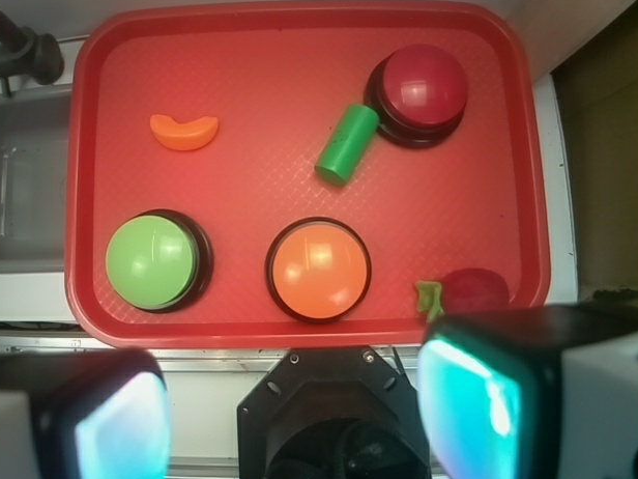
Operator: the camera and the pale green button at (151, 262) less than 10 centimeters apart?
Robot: no
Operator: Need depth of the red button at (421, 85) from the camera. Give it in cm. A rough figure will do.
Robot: around 28 centimeters
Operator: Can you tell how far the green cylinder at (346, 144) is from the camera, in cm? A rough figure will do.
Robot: around 28 centimeters
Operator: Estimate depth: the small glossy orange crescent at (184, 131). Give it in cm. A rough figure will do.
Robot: around 29 centimeters
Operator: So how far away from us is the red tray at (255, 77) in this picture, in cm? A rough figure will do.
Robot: around 31 centimeters
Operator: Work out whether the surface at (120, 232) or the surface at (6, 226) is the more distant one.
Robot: the surface at (6, 226)
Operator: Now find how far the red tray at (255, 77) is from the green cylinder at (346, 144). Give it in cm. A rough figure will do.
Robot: around 11 centimeters
